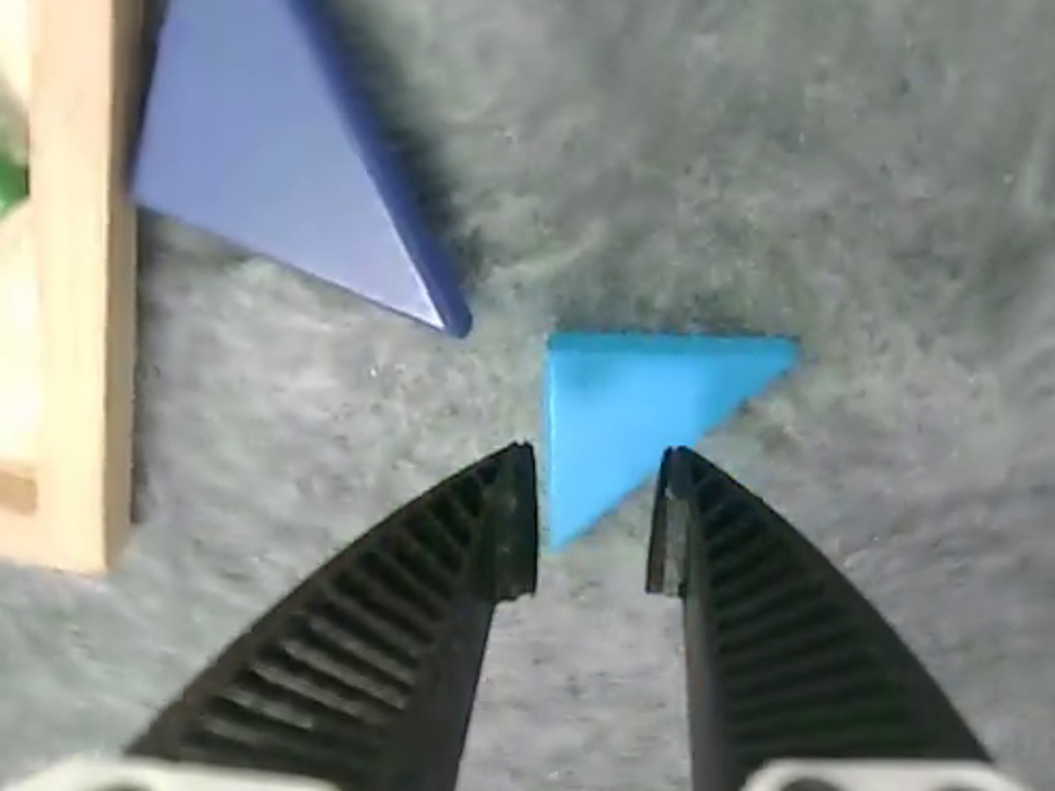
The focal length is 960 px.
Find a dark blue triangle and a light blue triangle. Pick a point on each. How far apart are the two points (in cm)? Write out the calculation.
Dark blue triangle: at (263, 150), depth ≈ 12.8 cm
Light blue triangle: at (627, 395), depth ≈ 14.3 cm
Difference across the image ≈ 5.9 cm
Depth difference = 14.3 − 12.8 = 1.5 cm
Straight-line distance = √(difference across the image² + depth difference²) = √(5.9² + 1.5²) = 6.1 cm
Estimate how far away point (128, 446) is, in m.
0.15
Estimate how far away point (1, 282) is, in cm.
14.0
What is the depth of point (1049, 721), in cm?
17.2
